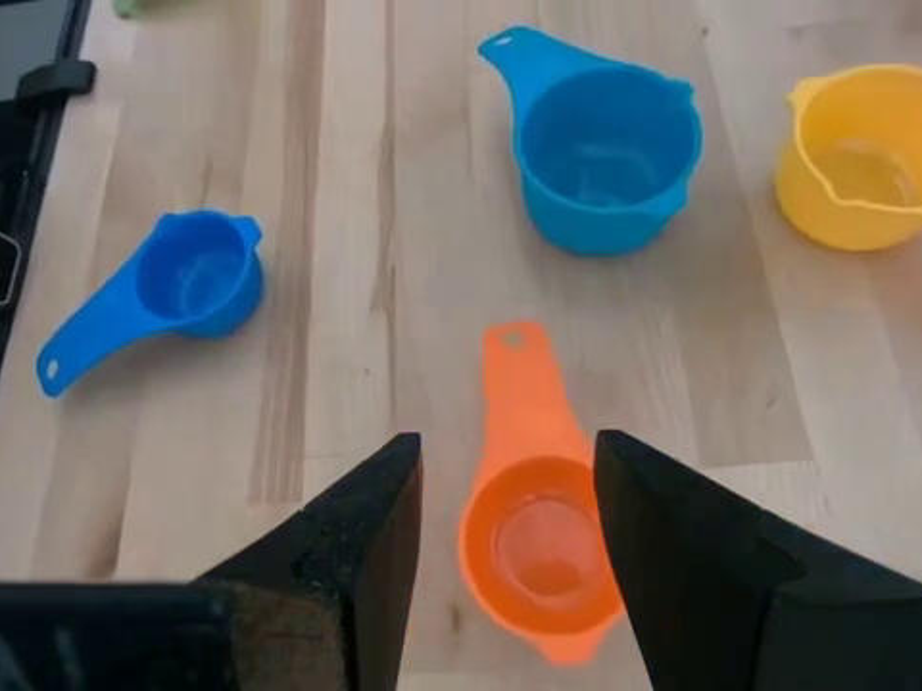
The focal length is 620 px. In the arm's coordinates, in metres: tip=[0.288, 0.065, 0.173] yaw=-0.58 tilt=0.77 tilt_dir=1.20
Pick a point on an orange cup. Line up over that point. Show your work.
Orange cup: at (536, 523)
Where the gripper would land: (551, 544)
Error right in the image ≈ -0.006 m
Error up in the image ≈ 0.009 m
Image right, in the arm's axes = (cos(yaw), sin(yaw)) = (cos(-0.58), sin(-0.58)) = (0.836, -0.548)
Image up, in the arm's axes = (-sin(yaw), cos(yaw)) = (0.548, 0.836)
Move = error right · image right + error up · image up = -0.006 · (0.836, -0.548) + 0.009 · (0.548, 0.836) = (0.000, 0.011) m
Goal = tip + move = (0.288, 0.065) + (0.000, 0.011) = (0.288, 0.076) m
Length of the move = √(0.000² + 0.011²) = 0.011 m
Lined up before the move (within 0.02 m)? 0.011 < 0.02, so yes
